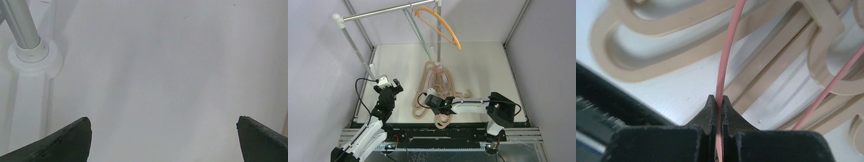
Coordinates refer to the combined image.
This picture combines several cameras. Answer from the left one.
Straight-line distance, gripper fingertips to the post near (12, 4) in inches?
7.5
